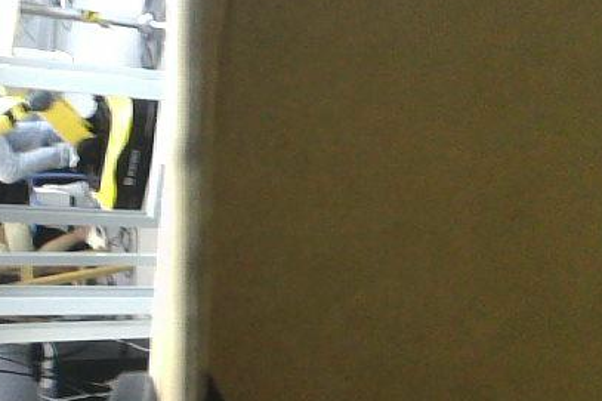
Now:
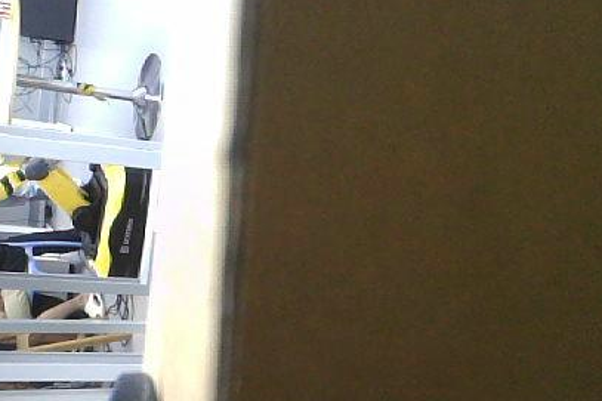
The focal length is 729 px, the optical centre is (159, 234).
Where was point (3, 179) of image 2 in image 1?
[7, 111]
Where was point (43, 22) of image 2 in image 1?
out of view
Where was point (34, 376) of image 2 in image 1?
[44, 310]
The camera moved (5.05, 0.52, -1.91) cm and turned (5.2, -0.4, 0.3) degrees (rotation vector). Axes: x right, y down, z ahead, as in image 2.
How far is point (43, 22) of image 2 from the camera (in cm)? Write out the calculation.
In image 1: out of view, so can't triangulate
Estimated depth ≈ 627.2 cm
